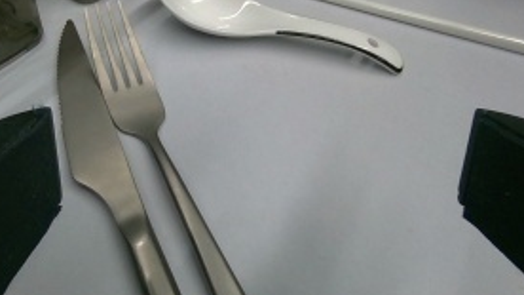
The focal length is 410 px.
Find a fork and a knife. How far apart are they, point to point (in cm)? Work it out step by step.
Fork: at (128, 88), depth ~ 18.9 cm
Knife: at (95, 153), depth ~ 16.4 cm
Gap in the image plane ~ 2.7 cm
Depth gap = 18.9 - 16.4 = 2.5 cm
Total distance = sqrt(gap in the image plane**2 + depth gap**2) = sqrt(2.7**2 + 2.5**2) = 3.7 cm
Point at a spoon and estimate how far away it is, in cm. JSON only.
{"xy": [205, 4], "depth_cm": 22.0}
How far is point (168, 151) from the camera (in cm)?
17.2
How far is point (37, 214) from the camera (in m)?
0.08
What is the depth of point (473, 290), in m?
0.15
